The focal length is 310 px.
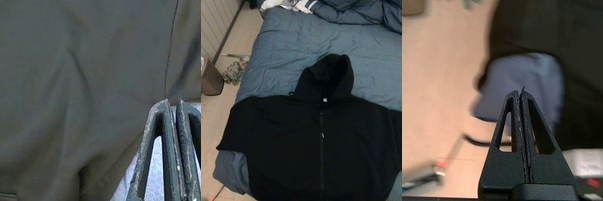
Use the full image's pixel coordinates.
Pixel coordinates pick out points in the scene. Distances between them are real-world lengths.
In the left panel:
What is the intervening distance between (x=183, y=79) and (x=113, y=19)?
11.0cm

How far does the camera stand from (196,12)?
13.61 inches

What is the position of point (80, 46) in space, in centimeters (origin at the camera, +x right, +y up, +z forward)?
(-2.2, 6.2, 36.4)

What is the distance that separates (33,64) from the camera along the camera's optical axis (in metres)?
0.376

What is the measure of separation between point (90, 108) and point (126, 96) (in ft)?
0.134

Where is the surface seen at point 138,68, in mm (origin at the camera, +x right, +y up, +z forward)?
(42, 35, 337)

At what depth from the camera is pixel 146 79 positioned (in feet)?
1.087

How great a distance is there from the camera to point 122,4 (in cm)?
36.7

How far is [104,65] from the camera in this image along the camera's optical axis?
348mm

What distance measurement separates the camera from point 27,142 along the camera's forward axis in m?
0.354

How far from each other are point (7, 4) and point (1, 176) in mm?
212

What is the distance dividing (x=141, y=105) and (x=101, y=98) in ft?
0.148

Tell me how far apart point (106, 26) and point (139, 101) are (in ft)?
0.326

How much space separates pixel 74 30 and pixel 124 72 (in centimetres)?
8.3

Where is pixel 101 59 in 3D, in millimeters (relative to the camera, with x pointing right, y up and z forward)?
(2, 45, 351)

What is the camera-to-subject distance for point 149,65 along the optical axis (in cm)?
33.5

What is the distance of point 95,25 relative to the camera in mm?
366

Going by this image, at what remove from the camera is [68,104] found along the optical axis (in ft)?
1.131
